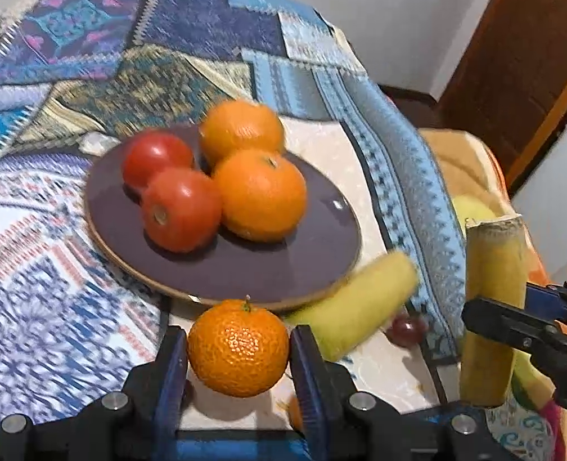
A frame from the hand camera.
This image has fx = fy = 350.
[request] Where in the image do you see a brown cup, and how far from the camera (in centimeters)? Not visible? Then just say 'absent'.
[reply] absent
[request] What's the camera's distance to the spot at (366, 258)? Use a full sentence.
[reply] From the lens, the spot at (366, 258) is about 25.7 centimeters away.
[request] Find a small mandarin. Give the pixel, then the depth in centimeters. Not visible? Then just say 'absent'.
[reply] (238, 348), 10.5 centimeters
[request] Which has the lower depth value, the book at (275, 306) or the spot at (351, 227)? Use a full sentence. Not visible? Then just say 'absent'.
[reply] absent
[request] So is the spot at (317, 399) further from the camera than 3.5 centimeters, would you say? Yes or no?
[reply] yes
